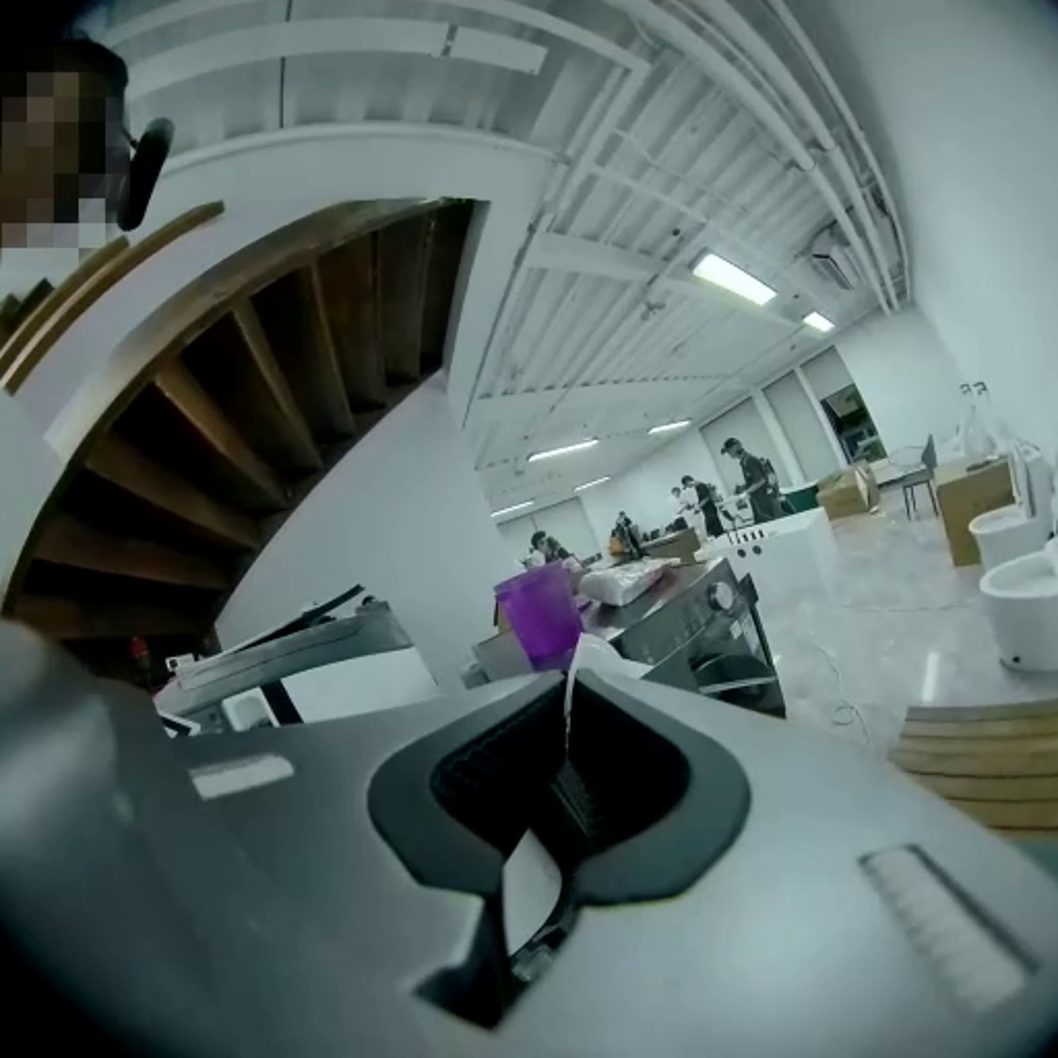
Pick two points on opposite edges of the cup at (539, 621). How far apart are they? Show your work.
True size ≈ 14.5 cm
Opposite edges: (512, 630), (579, 610)
Size in the image = √((579 − 512)² + (630 − 610)²) = 70 px
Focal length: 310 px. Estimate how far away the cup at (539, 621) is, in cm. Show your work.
Distance from the camera = focal length × true size / size in the image = 310 × 14.5 / 70 = 64.2 cm
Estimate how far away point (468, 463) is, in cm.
205.4
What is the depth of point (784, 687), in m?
1.580
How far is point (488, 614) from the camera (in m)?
1.881
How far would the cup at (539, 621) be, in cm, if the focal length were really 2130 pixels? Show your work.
Distance from the camera = focal length × true size / size in the image = 2130 × 14.5 / 70 = 441.2 cm
